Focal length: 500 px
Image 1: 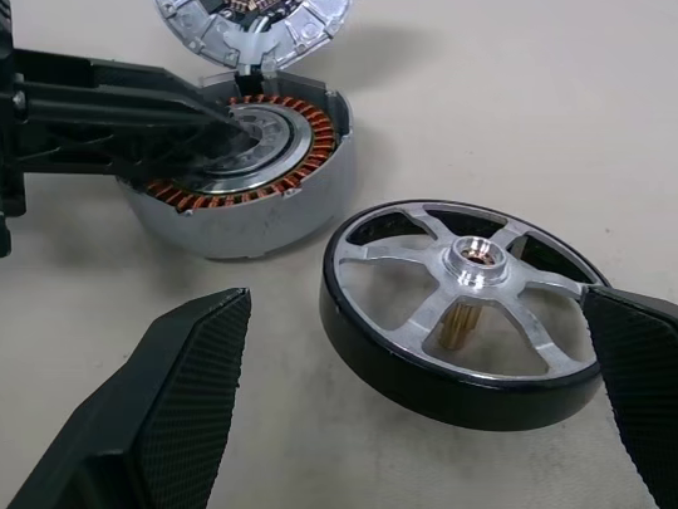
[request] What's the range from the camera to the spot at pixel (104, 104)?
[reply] approx. 0.156m
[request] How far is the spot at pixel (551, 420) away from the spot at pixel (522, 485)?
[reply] approx. 0.022m
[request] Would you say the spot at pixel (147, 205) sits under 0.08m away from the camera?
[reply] no
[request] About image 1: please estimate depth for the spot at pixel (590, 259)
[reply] approx. 0.170m
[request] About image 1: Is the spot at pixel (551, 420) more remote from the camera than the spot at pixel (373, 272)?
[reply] no
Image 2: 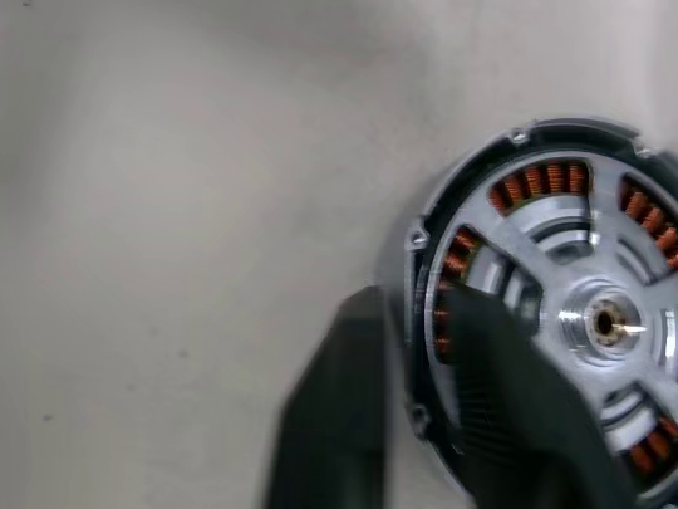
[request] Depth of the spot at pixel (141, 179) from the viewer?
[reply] approx. 0.115m
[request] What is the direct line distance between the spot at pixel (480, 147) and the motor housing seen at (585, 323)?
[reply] approx. 0.044m
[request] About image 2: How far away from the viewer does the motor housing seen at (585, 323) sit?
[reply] approx. 0.104m
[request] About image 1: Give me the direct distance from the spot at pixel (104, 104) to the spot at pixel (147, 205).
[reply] approx. 0.035m
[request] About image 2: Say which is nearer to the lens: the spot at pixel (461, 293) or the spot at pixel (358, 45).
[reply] the spot at pixel (461, 293)
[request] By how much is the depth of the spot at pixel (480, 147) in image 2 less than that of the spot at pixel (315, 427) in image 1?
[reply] 0.031m
